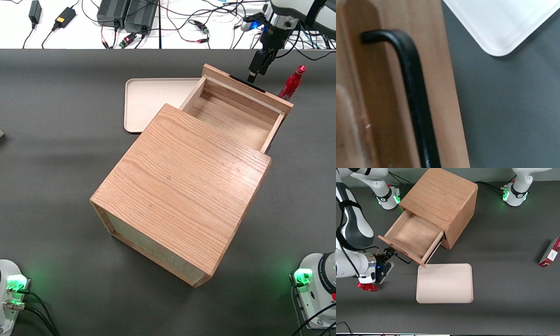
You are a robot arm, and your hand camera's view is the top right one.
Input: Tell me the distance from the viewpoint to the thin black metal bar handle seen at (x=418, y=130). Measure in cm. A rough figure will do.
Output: 15 centimeters
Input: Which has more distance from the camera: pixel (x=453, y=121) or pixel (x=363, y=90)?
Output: pixel (x=453, y=121)
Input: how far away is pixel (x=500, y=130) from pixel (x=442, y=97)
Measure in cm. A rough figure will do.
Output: 23 centimeters
